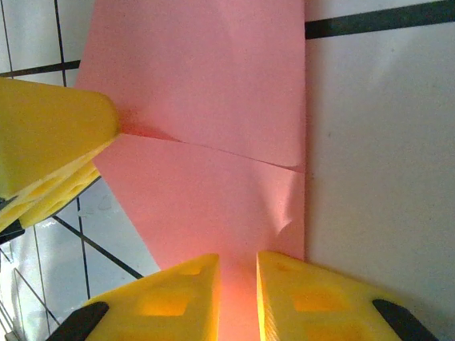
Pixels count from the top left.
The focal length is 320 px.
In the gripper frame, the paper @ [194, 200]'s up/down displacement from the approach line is 1.0 centimeters up.
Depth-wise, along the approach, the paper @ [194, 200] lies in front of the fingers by 2.1 centimeters.
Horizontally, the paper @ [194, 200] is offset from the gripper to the left.
